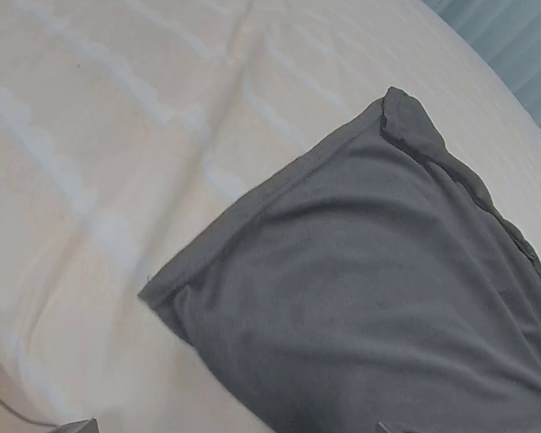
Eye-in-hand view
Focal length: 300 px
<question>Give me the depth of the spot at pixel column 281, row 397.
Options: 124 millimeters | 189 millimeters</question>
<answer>124 millimeters</answer>
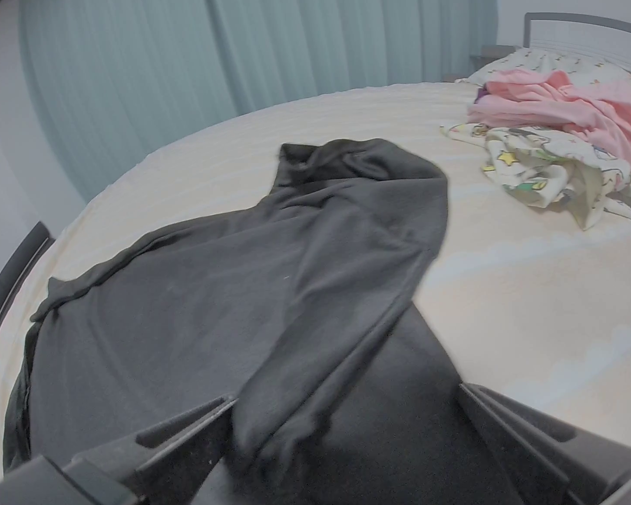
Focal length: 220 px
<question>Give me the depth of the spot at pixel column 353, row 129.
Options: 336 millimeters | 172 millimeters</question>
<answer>336 millimeters</answer>
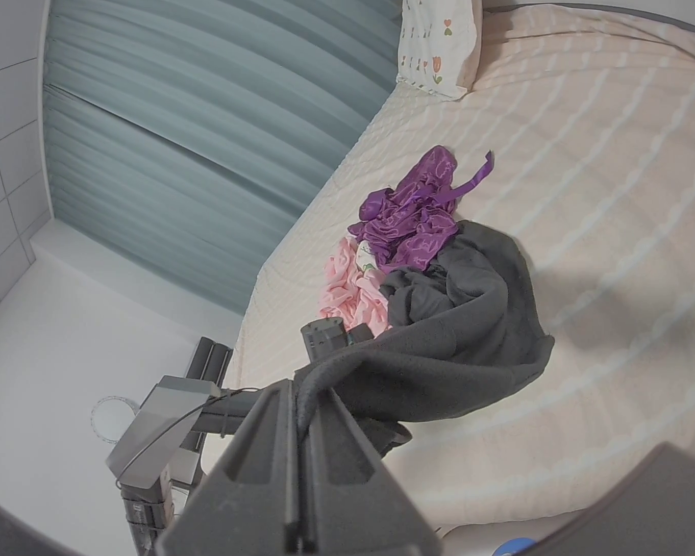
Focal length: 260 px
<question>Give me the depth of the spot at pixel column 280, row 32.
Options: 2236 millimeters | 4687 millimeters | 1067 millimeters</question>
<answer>1067 millimeters</answer>
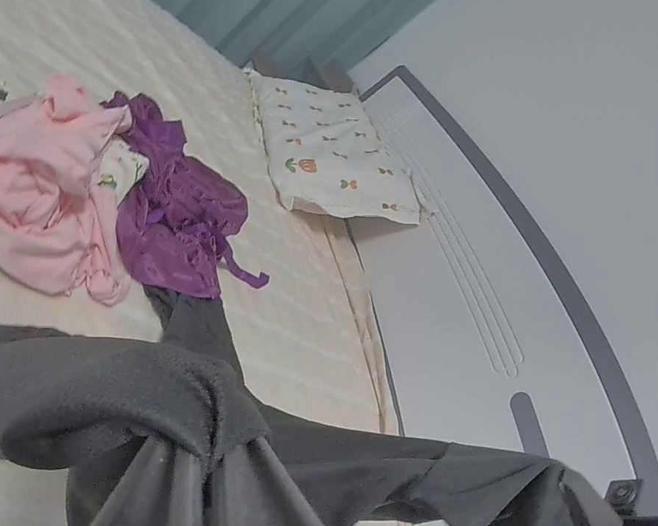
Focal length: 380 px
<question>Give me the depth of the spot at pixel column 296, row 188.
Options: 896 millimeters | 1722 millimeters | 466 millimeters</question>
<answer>896 millimeters</answer>
